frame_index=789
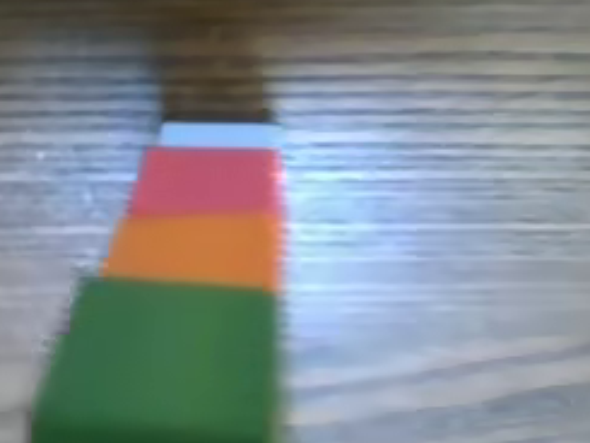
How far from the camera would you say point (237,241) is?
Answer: 11.5 centimetres.
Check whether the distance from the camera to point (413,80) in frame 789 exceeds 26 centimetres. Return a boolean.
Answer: False
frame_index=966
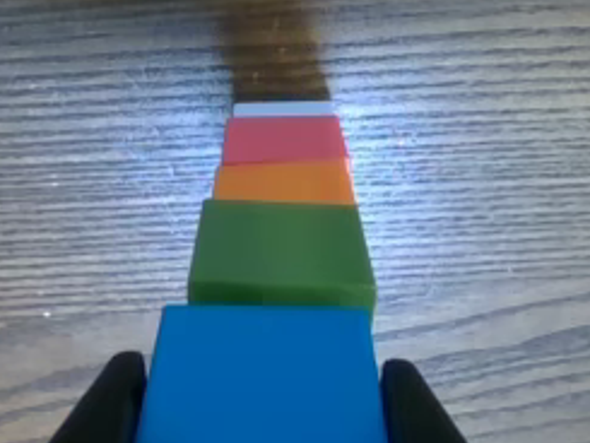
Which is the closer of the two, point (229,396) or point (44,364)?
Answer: Point (229,396).
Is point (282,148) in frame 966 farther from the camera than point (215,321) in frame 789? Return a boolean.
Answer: True
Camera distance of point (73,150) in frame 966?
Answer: 20.7 centimetres.
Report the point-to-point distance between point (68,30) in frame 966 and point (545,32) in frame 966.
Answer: 12.1 centimetres.
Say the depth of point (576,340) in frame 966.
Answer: 24.0 centimetres.
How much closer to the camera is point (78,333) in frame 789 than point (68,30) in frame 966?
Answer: 10.1 centimetres.
